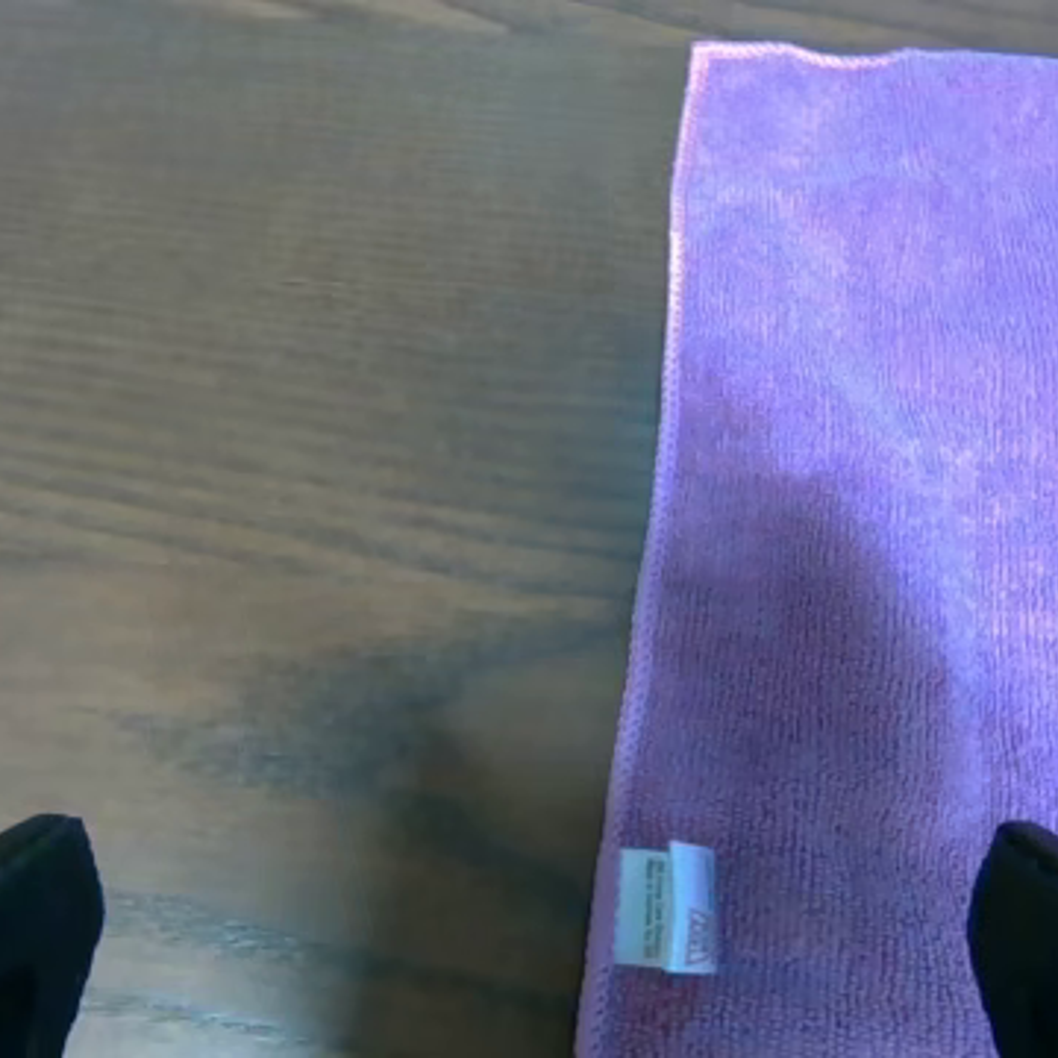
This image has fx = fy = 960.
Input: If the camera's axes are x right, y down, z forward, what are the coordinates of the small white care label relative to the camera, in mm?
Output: 27, 68, 186
